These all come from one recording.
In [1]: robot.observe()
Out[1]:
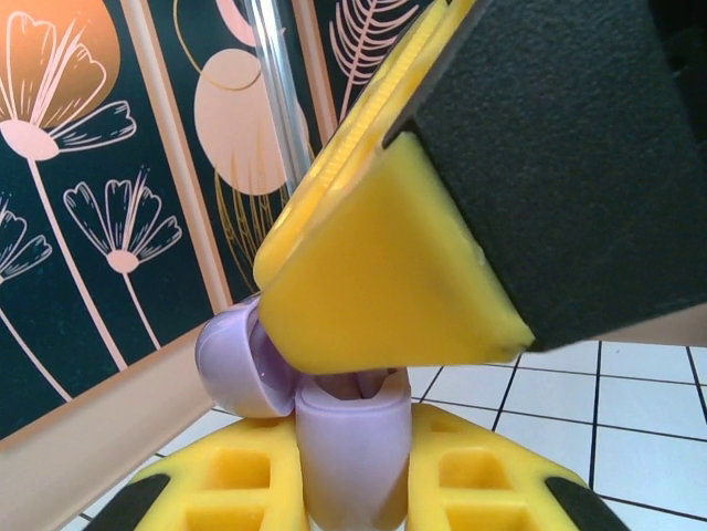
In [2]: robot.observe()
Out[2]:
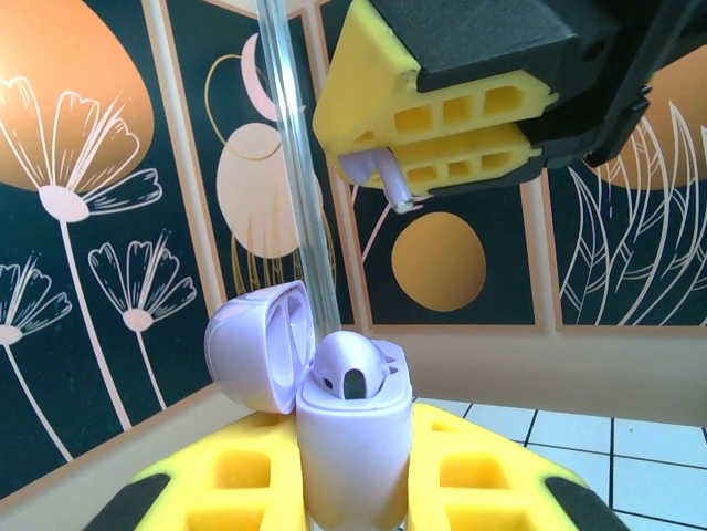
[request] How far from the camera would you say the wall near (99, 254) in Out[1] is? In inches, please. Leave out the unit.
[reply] 21.7
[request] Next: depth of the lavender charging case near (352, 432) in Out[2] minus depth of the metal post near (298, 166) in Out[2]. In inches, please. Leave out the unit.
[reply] -31.2
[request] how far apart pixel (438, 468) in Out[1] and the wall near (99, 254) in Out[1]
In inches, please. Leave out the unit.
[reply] 23.1
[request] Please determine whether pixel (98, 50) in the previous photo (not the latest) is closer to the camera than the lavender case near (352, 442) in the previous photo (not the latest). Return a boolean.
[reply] False
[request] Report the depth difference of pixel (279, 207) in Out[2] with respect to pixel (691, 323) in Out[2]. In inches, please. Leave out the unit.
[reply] 9.5
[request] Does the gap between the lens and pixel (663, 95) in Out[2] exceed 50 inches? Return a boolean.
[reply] False
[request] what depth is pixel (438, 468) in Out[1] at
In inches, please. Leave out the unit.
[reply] 2.8
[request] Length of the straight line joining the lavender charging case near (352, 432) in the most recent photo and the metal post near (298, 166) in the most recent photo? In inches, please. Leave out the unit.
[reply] 32.8
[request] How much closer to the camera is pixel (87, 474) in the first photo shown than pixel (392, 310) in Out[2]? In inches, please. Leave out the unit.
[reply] 12.7
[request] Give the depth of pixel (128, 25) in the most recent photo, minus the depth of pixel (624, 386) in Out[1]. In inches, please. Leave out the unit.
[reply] 3.4
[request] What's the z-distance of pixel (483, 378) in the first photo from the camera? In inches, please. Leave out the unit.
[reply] 23.3
